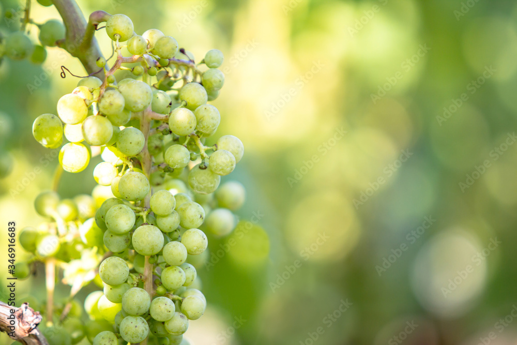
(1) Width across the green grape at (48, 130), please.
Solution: 13 mm
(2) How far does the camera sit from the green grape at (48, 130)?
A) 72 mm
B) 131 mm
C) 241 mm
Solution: C
